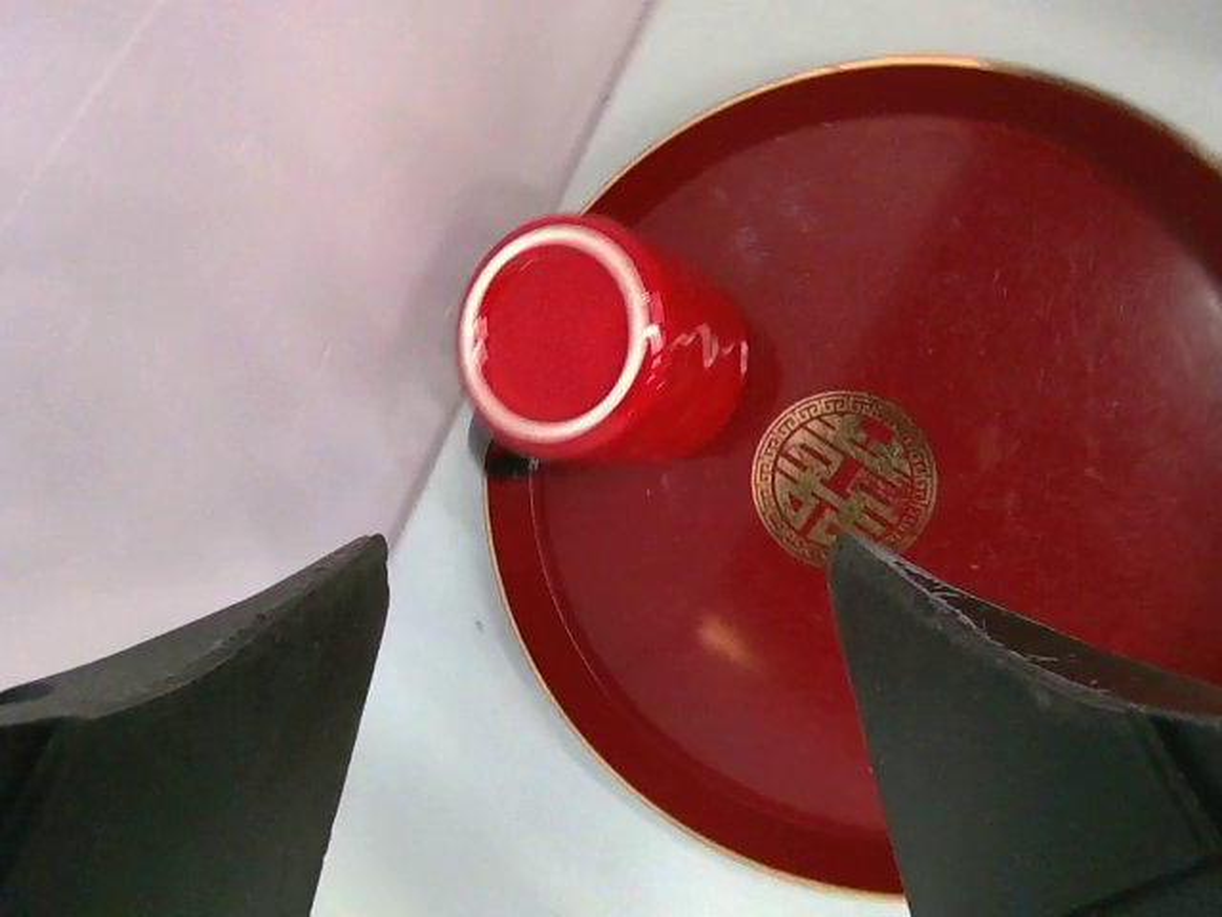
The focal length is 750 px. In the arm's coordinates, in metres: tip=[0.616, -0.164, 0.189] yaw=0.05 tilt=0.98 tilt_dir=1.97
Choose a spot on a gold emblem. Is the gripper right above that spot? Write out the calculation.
Gold emblem: pixel (842, 459)
Going straight down, the gripper lands at: (805, 512)
Offset right in the image ≈ 0.014 m
Offset up in the image ≈ 0.021 m
Image right, in the arm's axes = (cos(yaw), sin(yaw)) = (cos(0.05), sin(0.05)) = (0.999, 0.050)
Image up, in the arm's axes = (-sin(yaw), cos(yaw)) = (-0.050, 0.999)
Move = offset right × image right + offset up × image up = 0.014 × (0.999, 0.050) + 0.021 × (-0.050, 0.999) = (0.013, 0.022) m
New position = tip + move = (0.616, -0.164) + (0.013, 0.022) = (0.629, -0.142) m
Length of the move = √(0.013² + 0.022²) = 0.026 m
Lined up (within 0.02 m)? 0.026 ≥ 0.02, so no
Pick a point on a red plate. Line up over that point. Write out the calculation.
Red plate: pixel (969, 253)
Going straight down, the gripper lands at: (805, 512)
Offset right in the image ≈ 0.061 m
Offset up in the image ≈ 0.096 m
Image right, in the arm's axes = (cos(yaw), sin(yaw)) = (cos(0.05), sin(0.05)) = (0.999, 0.050)
Image up, in the arm's axes = (-sin(yaw), cos(yaw)) = (-0.050, 0.999)
Move = offset right × image right + offset up × image up = 0.061 × (0.999, 0.050) + 0.096 × (-0.050, 0.999) = (0.056, 0.099) m
New position = tip + move = (0.616, -0.164) + (0.056, 0.099) = (0.672, -0.065) m
Length of the move = √(0.056² + 0.099²) = 0.114 m
Lined up before moving (within 0.02 m)? 0.114 ≥ 0.02, so no
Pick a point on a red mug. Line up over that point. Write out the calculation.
Red mug: pixel (600, 352)
Going straight down, the gripper lands at: (805, 512)
Offset right in the image ≈ -0.044 m
Offset up in the image ≈ 0.054 m
Image right, in the arm's axes = (cos(yaw), sin(yaw)) = (cos(0.05), sin(0.05)) = (0.999, 0.050)
Image up, in the arm's axes = (-sin(yaw), cos(yaw)) = (-0.050, 0.999)
Move = offset right × image right + offset up × image up = -0.044 × (0.999, 0.050) + 0.054 × (-0.050, 0.999) = (-0.047, 0.052) m
New position = tip + move = (0.616, -0.164) + (-0.047, 0.052) = (0.569, -0.112) m
Length of the move = √((-0.047)² + 0.052²) = 0.070 m
Lined up before moving (within 0.02 m)? 0.070 ≥ 0.02, so no
